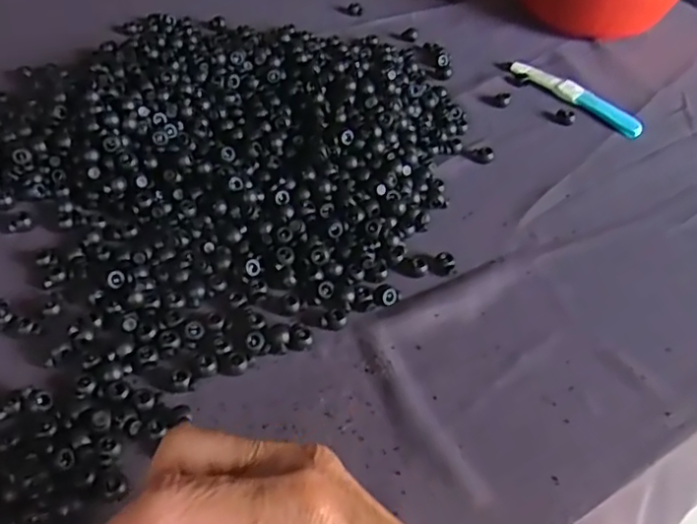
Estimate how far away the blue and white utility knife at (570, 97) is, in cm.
64.3
